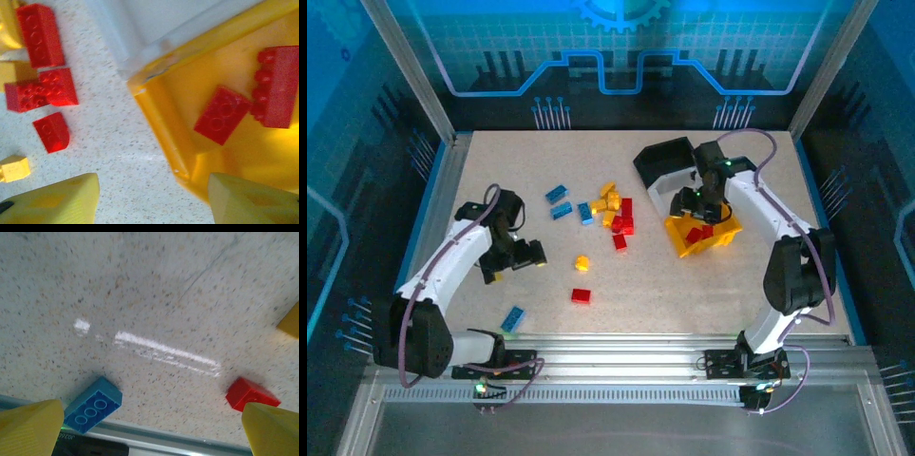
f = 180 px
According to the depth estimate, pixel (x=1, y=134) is 29.7 cm from the camera.
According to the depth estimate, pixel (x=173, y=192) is 23.6 cm from the camera.
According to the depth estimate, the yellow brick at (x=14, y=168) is 28.3 cm from the camera.
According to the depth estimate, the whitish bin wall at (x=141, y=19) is 18.2 cm from the camera.
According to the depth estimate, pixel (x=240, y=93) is 17.5 cm from the camera.
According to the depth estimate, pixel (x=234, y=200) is 6.5 cm from the camera.
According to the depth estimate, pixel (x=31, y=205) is 6.4 cm from the camera.
